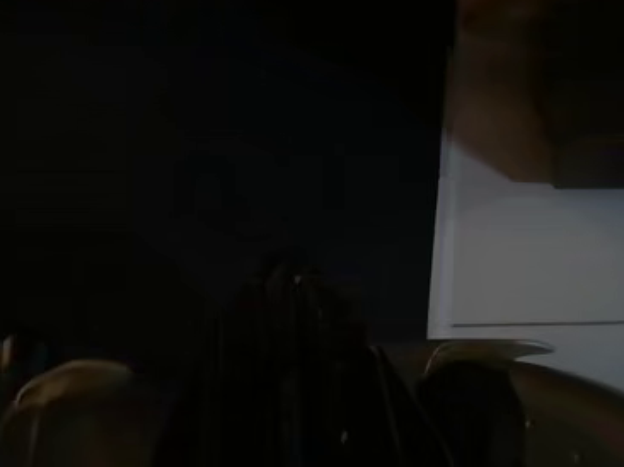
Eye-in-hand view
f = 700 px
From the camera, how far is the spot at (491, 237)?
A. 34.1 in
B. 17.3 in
A.
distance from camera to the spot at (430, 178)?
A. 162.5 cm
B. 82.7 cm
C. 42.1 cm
B.
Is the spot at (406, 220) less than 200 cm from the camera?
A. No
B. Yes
B.
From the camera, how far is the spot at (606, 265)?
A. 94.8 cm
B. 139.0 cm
A.
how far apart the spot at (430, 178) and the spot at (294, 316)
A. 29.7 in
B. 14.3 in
A.
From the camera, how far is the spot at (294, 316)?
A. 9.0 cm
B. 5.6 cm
A.
